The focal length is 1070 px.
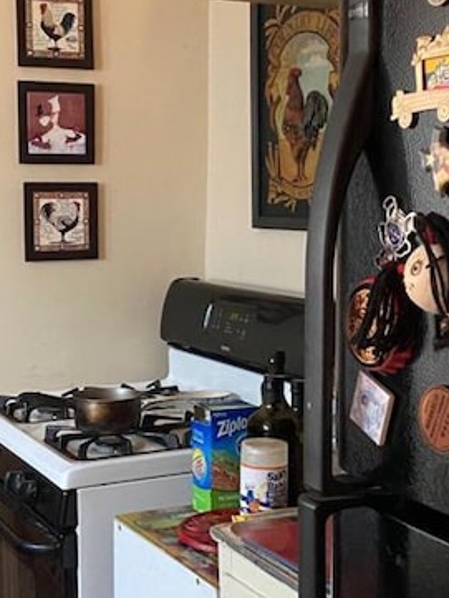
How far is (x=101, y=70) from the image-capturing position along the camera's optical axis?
106 inches

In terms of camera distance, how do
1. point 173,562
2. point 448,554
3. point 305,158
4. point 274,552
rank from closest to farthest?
point 448,554 → point 274,552 → point 173,562 → point 305,158

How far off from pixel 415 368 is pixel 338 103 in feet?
0.81

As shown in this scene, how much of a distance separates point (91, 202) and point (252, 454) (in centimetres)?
126

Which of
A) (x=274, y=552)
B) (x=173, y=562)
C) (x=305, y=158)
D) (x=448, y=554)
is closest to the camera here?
(x=448, y=554)

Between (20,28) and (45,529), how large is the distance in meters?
1.27

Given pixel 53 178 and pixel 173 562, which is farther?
pixel 53 178

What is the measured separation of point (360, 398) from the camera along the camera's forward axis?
38.8 inches

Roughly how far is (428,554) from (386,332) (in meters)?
0.19

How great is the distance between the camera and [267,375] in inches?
75.1

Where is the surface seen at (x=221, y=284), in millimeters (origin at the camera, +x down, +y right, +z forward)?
(-38, -10, 2721)

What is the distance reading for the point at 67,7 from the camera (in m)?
2.64

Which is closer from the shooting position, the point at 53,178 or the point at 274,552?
the point at 274,552

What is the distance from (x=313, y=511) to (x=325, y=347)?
151 mm

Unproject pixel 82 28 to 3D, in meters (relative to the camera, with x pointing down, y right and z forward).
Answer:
(-0.68, -0.36, 2.66)

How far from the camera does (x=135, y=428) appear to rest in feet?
7.14

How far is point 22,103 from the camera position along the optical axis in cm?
260

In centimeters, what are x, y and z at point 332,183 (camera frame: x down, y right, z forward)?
(-10, 9, 96)

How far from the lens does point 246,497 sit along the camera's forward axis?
163 centimetres

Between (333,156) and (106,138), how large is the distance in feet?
6.04

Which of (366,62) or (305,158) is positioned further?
(305,158)

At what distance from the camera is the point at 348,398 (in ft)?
3.30

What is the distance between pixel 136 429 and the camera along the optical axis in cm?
218
